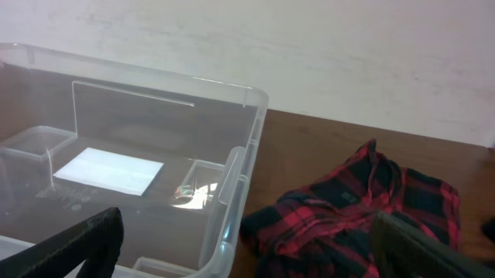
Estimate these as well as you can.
in this photo, which way does the dark cloth at (x=305, y=234) have to slide to end up at the container at (x=151, y=130): right or left? Answer in JSON.
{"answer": "left"}
If the container at (x=151, y=130) were slid to the dark cloth at (x=305, y=234), which way would it move in the image, down or up? Answer in JSON.
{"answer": "down"}
Is 50 cm of forward travel too little to carry the fingertips to the point where they line up with the container at (x=151, y=130)? Answer in JSON.
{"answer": false}
If the robot picked up the container at (x=151, y=130) and carried it to the dark cloth at (x=305, y=234), would that object end up farther from the camera or closer to it than where it started? Answer in JSON.
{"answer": "closer"}
